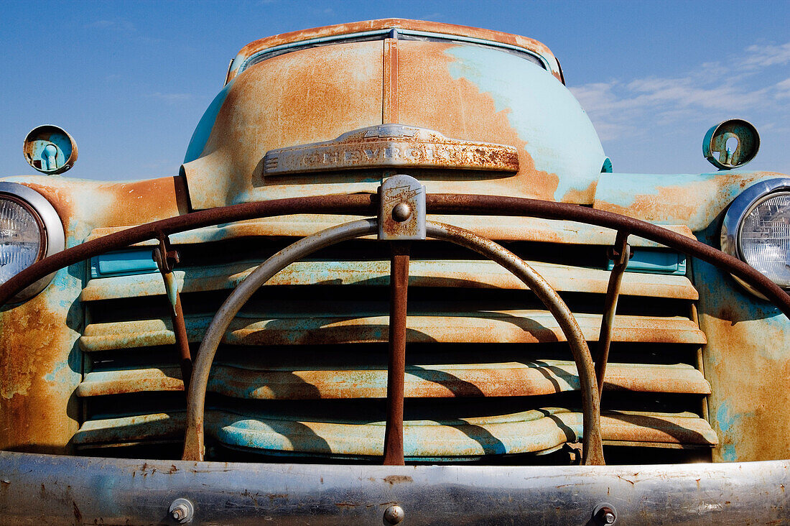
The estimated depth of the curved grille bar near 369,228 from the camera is one hundred thirty centimetres.
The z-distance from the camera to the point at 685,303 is one hundred sixty-four centimetres.
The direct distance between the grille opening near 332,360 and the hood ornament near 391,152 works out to forty centimetres.
